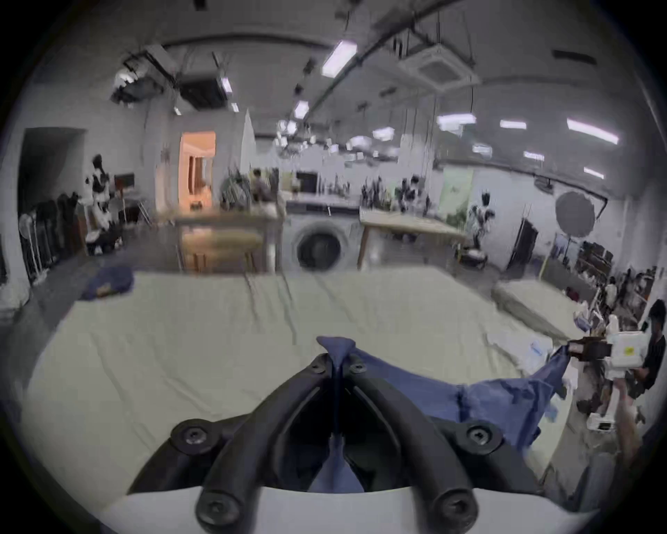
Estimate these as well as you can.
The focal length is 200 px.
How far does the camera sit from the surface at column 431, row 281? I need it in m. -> 1.058
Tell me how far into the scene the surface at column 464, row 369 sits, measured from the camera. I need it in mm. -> 476
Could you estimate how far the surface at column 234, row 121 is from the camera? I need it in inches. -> 168.7
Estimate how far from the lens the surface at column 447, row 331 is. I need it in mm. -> 642
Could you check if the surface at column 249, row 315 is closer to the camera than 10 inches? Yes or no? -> No.
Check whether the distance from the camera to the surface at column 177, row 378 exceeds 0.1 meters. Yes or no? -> Yes.
